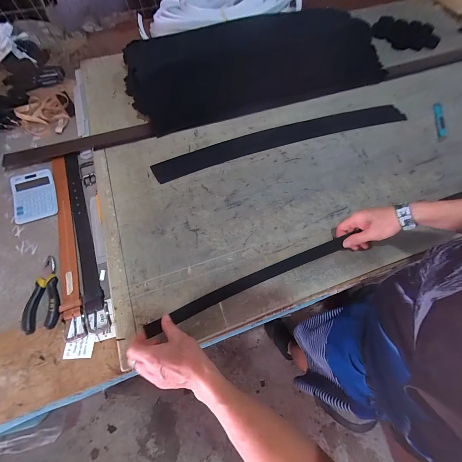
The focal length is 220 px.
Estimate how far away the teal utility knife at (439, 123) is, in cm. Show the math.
Opposite edges: (436, 103), (443, 139)
Real span across the line of sight ≈ 11.2 cm
Span in the image = √((443 − 436)² + (139 − 103)²) = 37 px
Distance = focal length × real span / span in the image = 220 × 11.2 / 37 = 66.6 cm
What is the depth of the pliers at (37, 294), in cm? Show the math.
Opposite edges: (55, 259), (23, 332)
Real span across the line of sight ≈ 16.9 cm
Span in the image = √((55 − 23)² + (332 − 259)²) = 80 px
Distance = focal length × real span / span in the image = 220 × 16.9 / 80 = 46.5 cm
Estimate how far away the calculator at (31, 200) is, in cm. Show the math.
Opposite edges: (27, 173), (38, 220)
Real span across the line of sight ≈ 12.4 cm
Span in the image = √((38 − 27)² + (220 − 173)²) = 48 px
Distance = focal length × real span / span in the image = 220 × 12.4 / 48 = 56.8 cm
